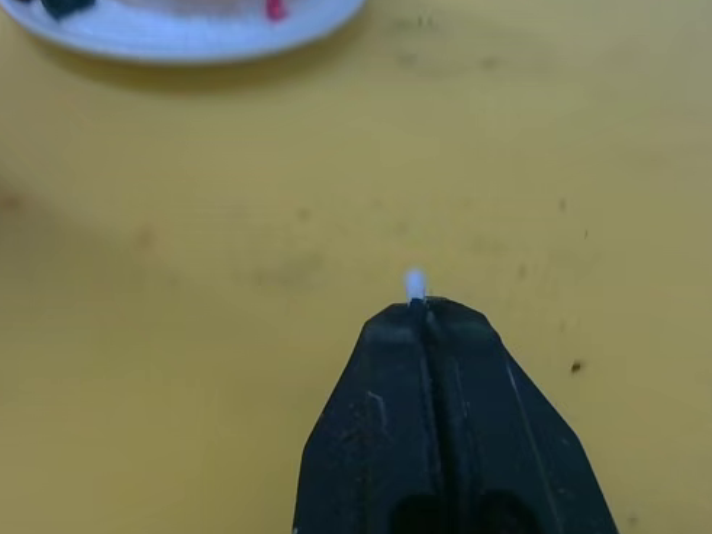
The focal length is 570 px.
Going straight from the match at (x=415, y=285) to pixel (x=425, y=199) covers 3.1 cm.
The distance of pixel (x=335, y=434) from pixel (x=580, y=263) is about 8.7 cm.
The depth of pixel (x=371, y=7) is 20.7 cm.
